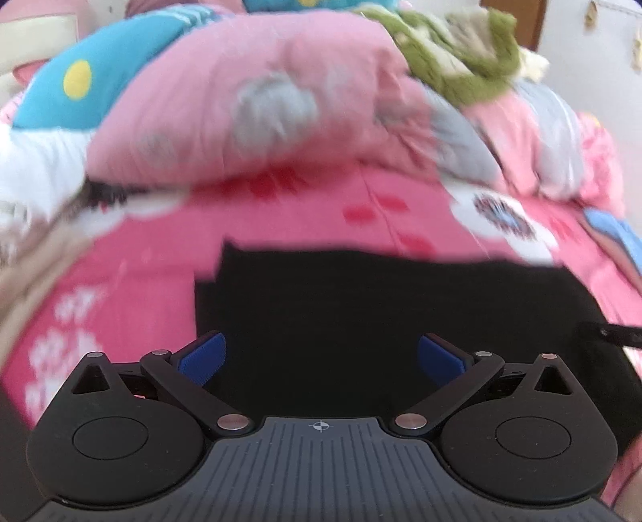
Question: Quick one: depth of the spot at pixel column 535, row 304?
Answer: 0.269m

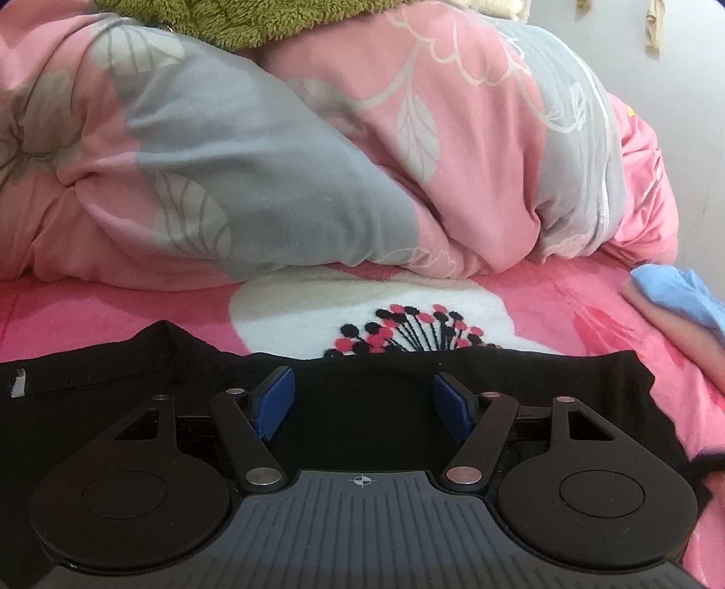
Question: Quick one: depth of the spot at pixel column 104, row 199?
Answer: 0.126m

